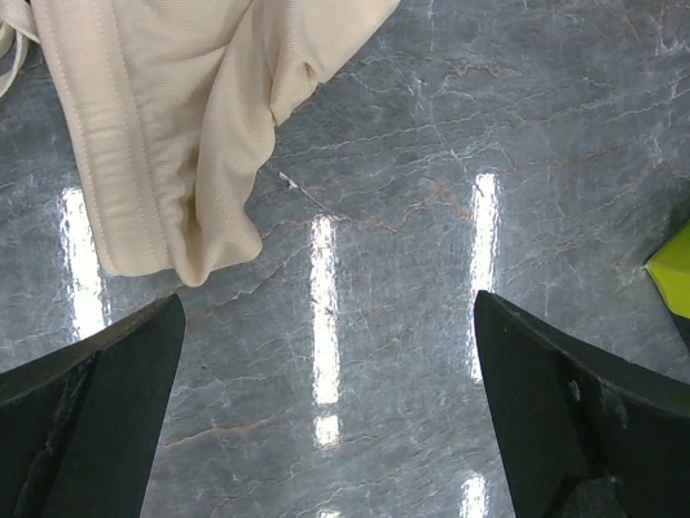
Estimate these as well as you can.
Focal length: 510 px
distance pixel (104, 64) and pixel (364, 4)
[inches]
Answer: 4.7 inches.
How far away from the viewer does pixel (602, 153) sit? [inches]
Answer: 13.1 inches.
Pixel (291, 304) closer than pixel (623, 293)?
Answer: Yep.
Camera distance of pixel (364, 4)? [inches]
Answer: 9.0 inches.
